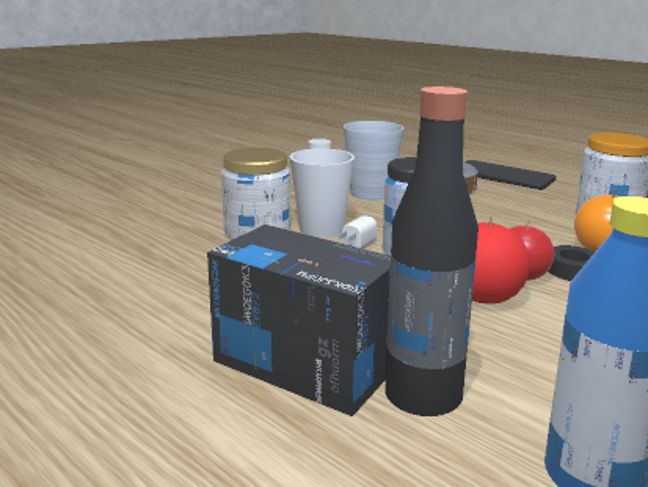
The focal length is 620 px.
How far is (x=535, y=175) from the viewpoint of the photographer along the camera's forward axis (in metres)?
0.994

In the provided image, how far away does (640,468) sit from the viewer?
0.370 m

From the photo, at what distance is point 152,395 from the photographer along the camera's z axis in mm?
484

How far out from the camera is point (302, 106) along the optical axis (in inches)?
61.94

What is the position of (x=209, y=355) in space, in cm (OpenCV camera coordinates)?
(-9.4, 9.2, 53.2)

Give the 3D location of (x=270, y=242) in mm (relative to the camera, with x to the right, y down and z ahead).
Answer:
(-42, -2, 501)

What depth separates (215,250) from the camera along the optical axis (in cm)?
48.7

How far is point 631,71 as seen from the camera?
7.727 feet

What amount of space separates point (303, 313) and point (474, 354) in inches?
6.68

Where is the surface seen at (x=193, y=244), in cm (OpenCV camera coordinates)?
(-15.3, -0.1, 74.7)

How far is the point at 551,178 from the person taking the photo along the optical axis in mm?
978

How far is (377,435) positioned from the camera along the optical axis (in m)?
0.440

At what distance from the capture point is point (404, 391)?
0.458 meters
